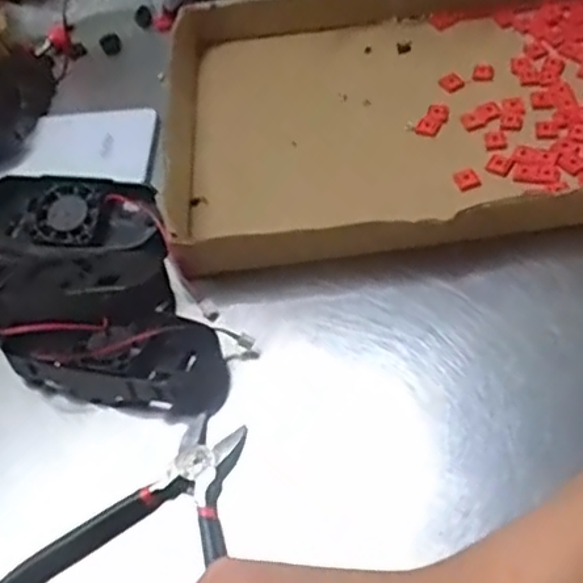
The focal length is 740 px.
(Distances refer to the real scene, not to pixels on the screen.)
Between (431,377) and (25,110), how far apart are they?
33.4 cm

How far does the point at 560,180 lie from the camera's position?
0.418m

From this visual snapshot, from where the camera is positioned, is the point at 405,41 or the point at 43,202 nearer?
the point at 43,202

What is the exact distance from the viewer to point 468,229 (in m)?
0.388

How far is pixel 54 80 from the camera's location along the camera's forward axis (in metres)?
0.573

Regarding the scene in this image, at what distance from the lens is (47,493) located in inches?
21.31

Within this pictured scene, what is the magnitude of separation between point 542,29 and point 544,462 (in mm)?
326

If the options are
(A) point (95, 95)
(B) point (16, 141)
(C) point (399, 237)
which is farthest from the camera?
(A) point (95, 95)

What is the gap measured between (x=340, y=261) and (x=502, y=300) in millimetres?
90

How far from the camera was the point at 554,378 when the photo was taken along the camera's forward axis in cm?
35.7

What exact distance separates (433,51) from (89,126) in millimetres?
241

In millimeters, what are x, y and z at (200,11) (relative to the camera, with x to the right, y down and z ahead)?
(-64, -199, 540)

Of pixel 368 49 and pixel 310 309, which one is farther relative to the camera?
pixel 368 49

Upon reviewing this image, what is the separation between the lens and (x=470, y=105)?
0.485 meters

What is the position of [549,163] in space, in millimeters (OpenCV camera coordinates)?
(153, -76, 430)

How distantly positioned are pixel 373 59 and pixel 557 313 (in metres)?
0.244

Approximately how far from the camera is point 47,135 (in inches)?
20.28

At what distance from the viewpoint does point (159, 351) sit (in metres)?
0.388

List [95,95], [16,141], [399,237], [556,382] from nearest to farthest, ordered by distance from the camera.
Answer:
[556,382]
[399,237]
[16,141]
[95,95]

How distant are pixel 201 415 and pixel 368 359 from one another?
89mm

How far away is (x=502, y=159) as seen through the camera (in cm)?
43.5

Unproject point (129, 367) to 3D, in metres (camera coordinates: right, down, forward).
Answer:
(-0.080, 0.038, 0.374)
